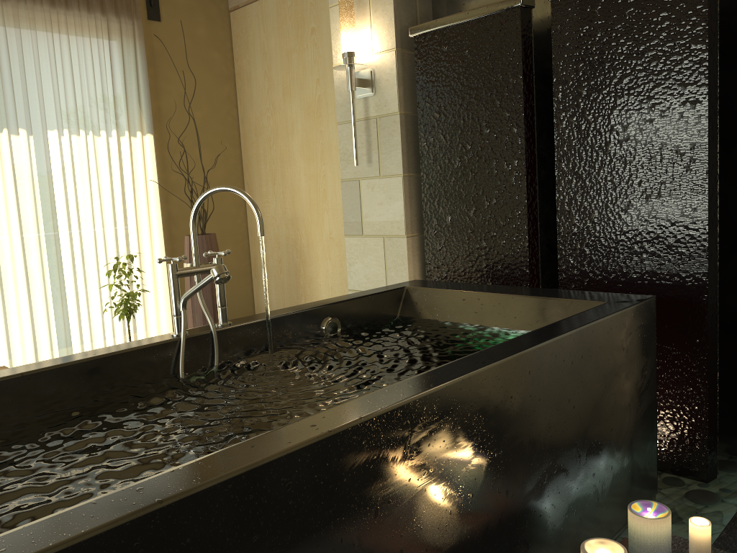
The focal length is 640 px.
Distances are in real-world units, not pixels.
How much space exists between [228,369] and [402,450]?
0.87m

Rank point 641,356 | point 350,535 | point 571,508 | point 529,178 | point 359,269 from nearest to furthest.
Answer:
point 350,535
point 571,508
point 641,356
point 529,178
point 359,269

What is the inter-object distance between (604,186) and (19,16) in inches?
129

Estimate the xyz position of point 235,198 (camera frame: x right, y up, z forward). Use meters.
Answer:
(-0.98, 0.50, 4.70)

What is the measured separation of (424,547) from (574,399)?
0.68 metres

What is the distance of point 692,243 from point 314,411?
5.16ft

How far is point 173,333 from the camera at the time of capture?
2.01 meters

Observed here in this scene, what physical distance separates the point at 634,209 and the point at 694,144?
1.03 ft

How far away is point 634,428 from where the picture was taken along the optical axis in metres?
2.07

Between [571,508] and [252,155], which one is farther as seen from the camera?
[252,155]

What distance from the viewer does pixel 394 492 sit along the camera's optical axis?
1.24 metres

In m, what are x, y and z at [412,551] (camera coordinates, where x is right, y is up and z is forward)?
(0.09, -0.57, 1.28)

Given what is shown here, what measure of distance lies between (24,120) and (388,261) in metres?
2.23

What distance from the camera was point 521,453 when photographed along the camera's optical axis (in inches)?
61.9

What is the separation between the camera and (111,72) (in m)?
3.97

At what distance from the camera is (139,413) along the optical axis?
1.63 meters

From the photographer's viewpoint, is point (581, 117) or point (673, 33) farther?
point (581, 117)

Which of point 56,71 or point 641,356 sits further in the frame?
point 56,71

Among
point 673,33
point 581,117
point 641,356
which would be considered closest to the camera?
point 641,356

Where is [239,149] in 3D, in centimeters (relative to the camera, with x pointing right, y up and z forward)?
(-95, 87, 471)

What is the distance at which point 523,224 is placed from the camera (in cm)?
279

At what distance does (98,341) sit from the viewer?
3968mm

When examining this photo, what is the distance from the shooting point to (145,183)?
417 centimetres
